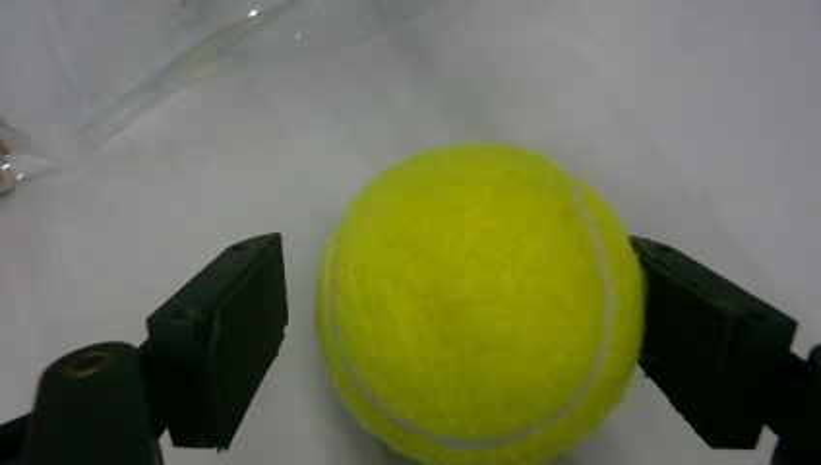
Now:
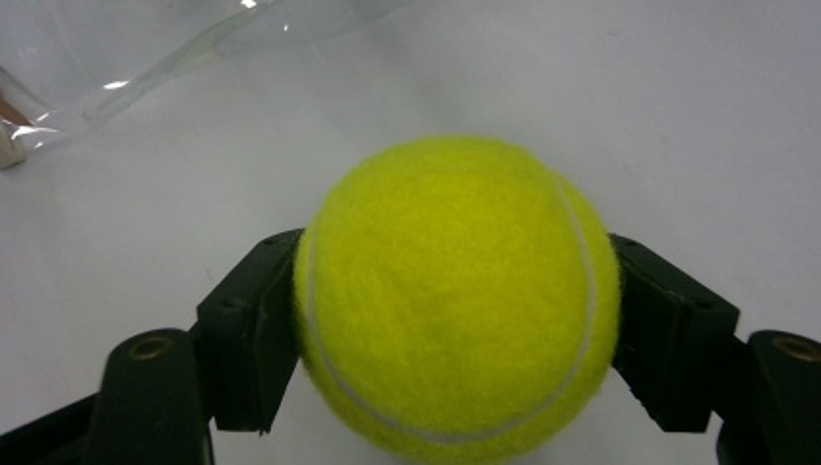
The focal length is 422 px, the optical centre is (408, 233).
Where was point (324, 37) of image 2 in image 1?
[341, 45]
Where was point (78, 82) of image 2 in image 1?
[73, 102]
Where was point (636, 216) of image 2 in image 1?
[720, 252]
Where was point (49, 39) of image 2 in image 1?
[45, 57]
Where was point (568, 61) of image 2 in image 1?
[628, 63]
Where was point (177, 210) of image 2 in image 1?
[172, 245]
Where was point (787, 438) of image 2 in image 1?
on the gripper
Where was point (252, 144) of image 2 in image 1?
[258, 168]
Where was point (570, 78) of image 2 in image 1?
[631, 84]
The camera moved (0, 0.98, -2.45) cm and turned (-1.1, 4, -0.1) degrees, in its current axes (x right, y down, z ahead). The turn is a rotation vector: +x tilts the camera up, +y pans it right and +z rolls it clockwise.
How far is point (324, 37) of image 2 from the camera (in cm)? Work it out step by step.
Same point in image 1: (341, 45)
Lens distortion: small
With the camera's turn undone = (341, 45) rotated by (1.1, -4, 0.1) degrees = (310, 32)
Shift in x = 310 - 324 = -14 px
Pixels from centre = 310 - 408 = -98 px
Depth = (focal length * move right - pixels from centre * move ahead) / shift = (422 * 0 - (-98) * (-2.45)) / (-14) = (0 - 240.1) / (-14) = -240.1 / (-14) = 17.1 cm
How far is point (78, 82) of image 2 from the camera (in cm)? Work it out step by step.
Same point in image 1: (73, 102)
Lens distortion: small
With the camera's turn undone = (73, 102) rotated by (1.1, -4, 0.1) degrees = (20, 84)
Shift in x = 20 - 78 = -58 px
Pixels from centre = 20 - 408 = -388 px
Depth = (focal length * move right - pixels from centre * move ahead) / shift = (422 * 0 - (-388) * (-2.45)) / (-58) = (0 - 950.6) / (-58) = -950.6 / (-58) = 16.4 cm
